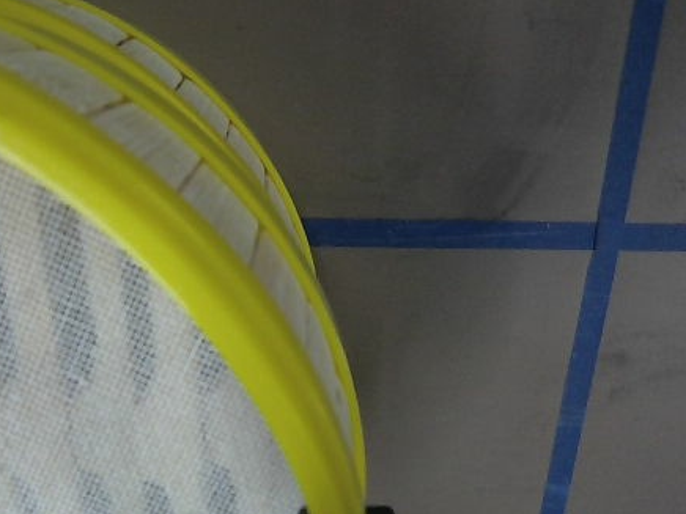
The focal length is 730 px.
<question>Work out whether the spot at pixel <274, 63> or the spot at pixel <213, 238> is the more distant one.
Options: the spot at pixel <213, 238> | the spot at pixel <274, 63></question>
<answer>the spot at pixel <274, 63></answer>
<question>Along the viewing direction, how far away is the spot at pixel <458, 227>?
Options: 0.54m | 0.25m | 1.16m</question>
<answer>0.25m</answer>
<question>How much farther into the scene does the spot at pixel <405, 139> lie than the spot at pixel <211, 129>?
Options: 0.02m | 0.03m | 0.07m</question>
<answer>0.07m</answer>
